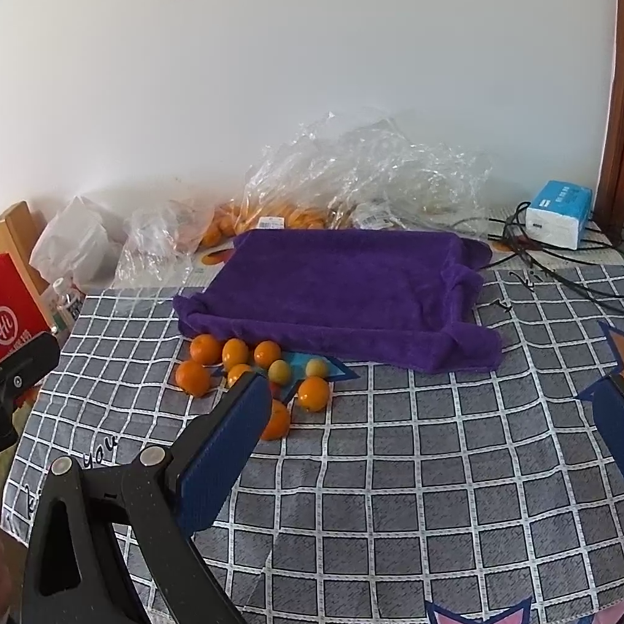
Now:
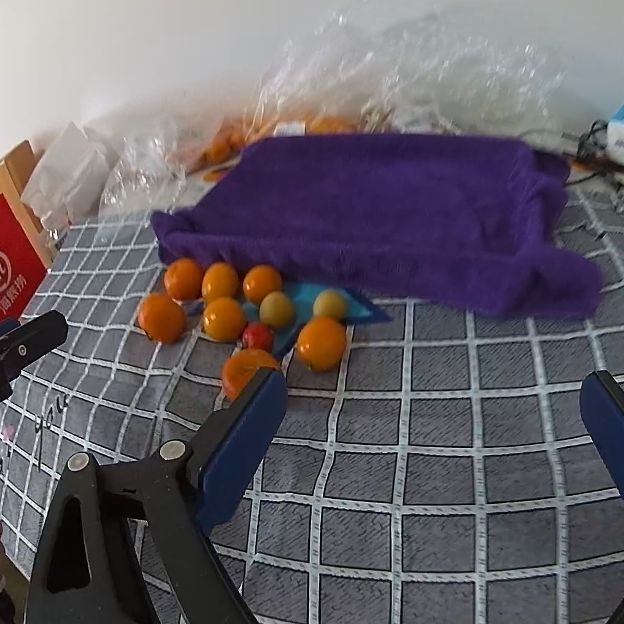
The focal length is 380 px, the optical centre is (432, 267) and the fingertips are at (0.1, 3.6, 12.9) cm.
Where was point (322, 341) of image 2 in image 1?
[314, 392]
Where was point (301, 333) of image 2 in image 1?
[299, 387]
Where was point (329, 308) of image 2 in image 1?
[316, 370]
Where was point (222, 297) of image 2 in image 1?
[240, 364]
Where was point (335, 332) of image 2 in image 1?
[321, 385]
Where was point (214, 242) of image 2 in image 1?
[227, 322]
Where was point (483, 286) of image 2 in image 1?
[418, 354]
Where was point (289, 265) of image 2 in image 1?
[285, 340]
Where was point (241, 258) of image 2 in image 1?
[249, 334]
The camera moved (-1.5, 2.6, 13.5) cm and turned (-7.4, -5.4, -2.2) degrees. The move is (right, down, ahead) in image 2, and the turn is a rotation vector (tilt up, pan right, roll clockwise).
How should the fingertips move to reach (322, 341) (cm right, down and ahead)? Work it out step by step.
In image 1: (314, 392)
Lens distortion: too large to triangulate
Depth ≈ 23.1 cm
Right of the camera ≈ -7.0 cm
Down from the camera ≈ 4.7 cm
Offset = (right, down, depth) - fingertips = (-7.0, 4.7, 23.1) - (0.1, 3.6, 12.9) = (-7.1, 1.1, 10.2) cm
Is that point where the fingertips would close? no
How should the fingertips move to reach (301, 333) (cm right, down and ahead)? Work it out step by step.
In image 1: (299, 387)
Lens distortion: too large to triangulate
Depth ≈ 23.4 cm
Right of the camera ≈ -8.5 cm
Down from the camera ≈ 4.3 cm
Offset = (right, down, depth) - fingertips = (-8.5, 4.3, 23.4) - (0.1, 3.6, 12.9) = (-8.6, 0.7, 10.5) cm
Is that point where the fingertips would close? no
